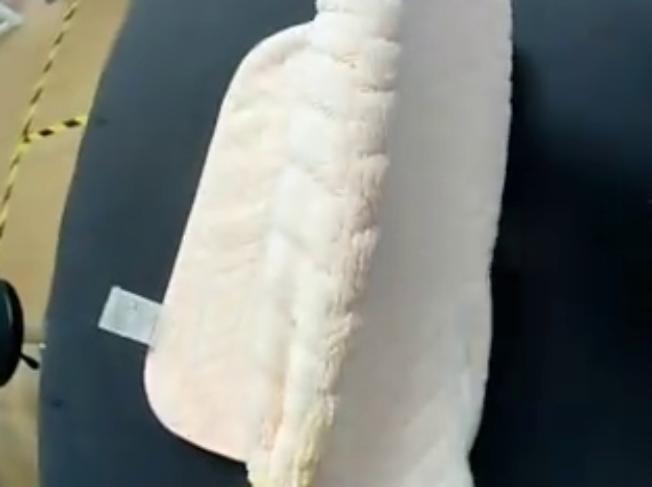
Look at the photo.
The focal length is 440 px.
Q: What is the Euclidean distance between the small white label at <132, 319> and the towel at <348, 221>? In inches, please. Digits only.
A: 10.3
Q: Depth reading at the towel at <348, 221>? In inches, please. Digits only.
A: 4.1
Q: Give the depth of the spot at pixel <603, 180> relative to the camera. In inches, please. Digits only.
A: 9.7
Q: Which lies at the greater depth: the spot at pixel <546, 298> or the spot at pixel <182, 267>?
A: spot at pixel <182, 267>
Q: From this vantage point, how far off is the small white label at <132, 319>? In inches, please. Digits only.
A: 12.1
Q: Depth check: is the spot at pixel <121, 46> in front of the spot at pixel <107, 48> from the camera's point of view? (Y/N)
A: Y.
